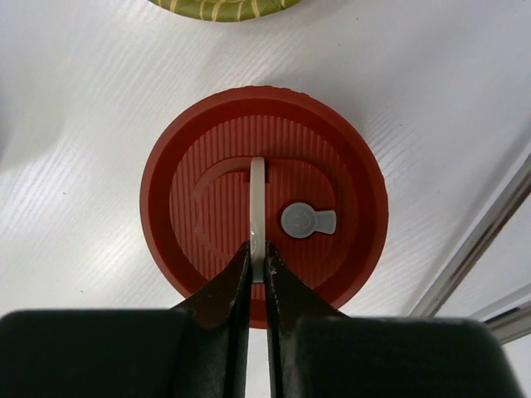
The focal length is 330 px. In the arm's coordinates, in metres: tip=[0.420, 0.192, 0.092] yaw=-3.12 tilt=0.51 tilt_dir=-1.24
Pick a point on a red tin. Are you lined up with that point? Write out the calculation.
Red tin: at (166, 207)
Spot straight below the gripper: (277, 189)
Error right in the image ≈ -0.049 m
Error up in the image ≈ 0.010 m (as if seen from straight overhead; perspective puts the point's pixel below the landing spot)
Image right, in the arm's axes = (cos(yaw), sin(yaw)) = (cos(-3.12), sin(-3.12)) = (-1.000, -0.022)
Image up, in the arm's axes = (-sin(yaw), cos(yaw)) = (0.022, -1.000)
Move = error right × image right + error up × image up = -0.049 × (-1.000, -0.022) + 0.010 × (0.022, -1.000) = (0.049, -0.009) m
New position = tip + move = (0.420, 0.192) + (0.049, -0.009) = (0.469, 0.183) m
Length of the move = √(0.049² + (-0.009)²) = 0.050 m
Lined up (within 0.02 m)? 0.050 ≥ 0.02, so no
